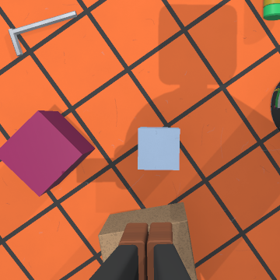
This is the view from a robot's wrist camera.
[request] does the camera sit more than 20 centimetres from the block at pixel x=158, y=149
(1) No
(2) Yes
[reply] 2
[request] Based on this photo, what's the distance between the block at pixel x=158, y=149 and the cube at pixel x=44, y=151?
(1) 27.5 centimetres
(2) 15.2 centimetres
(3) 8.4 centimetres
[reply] 3
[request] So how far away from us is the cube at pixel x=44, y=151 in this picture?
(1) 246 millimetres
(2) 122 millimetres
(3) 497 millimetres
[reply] 1
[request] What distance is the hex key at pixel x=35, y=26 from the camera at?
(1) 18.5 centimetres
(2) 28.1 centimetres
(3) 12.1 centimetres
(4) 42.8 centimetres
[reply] 2
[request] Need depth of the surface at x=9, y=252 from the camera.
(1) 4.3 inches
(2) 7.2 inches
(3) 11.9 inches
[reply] 3
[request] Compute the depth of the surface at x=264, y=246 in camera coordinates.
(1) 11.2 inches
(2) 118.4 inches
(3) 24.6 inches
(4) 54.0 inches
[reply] 1
